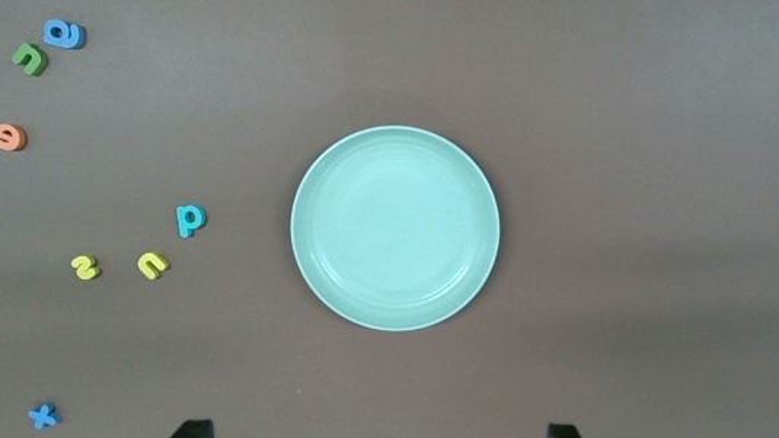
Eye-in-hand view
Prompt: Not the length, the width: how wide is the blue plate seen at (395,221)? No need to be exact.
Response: 20 cm.

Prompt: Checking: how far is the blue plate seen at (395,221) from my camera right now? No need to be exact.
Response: 55 cm.

